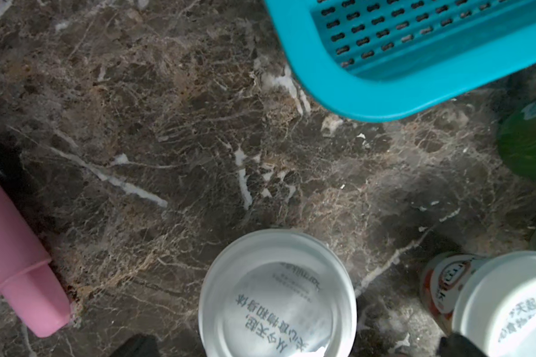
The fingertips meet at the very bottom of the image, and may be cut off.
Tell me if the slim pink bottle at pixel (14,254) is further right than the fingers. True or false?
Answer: false
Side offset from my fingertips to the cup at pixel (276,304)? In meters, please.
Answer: 0.010 m to the left
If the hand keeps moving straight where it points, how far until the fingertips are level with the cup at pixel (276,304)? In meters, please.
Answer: 0.034 m
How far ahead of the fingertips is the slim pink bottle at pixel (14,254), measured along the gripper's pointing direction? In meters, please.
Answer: 0.074 m
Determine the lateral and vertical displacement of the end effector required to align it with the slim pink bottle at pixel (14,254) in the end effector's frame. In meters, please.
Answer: 0.164 m to the left and 0.028 m down
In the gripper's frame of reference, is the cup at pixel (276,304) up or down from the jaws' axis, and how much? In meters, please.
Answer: 0.021 m down
